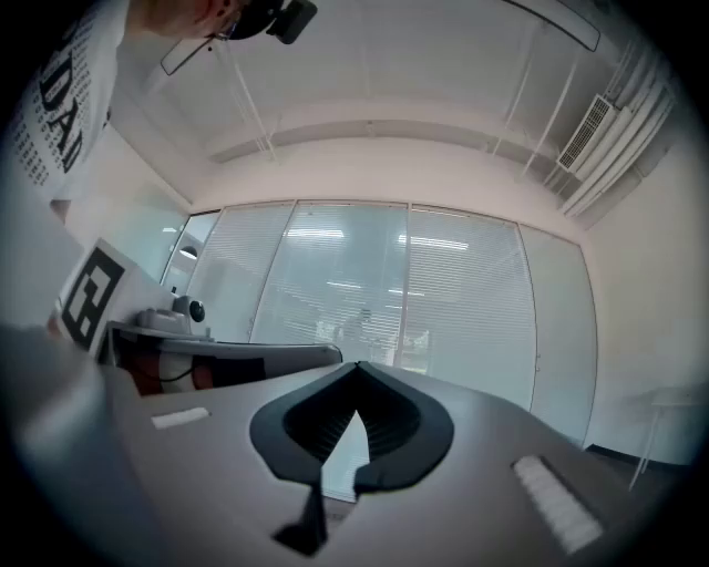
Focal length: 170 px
estimated depth of the blinds at [464, 299]: 4.0 ft
range the blinds at [464, 299] to the surface at [332, 268]: 3.7 ft
Distance (the surface at [471, 350], the surface at [417, 358]): 1.4 ft
shallower of the surface at [417, 358] and the surface at [332, 268]: the surface at [417, 358]
the surface at [465, 153] rearward offset from the surface at [471, 350]: 2.1 ft
the surface at [361, 162] z-depth: 5.9 ft
the surface at [465, 153] to the surface at [361, 162] dist: 4.8 ft
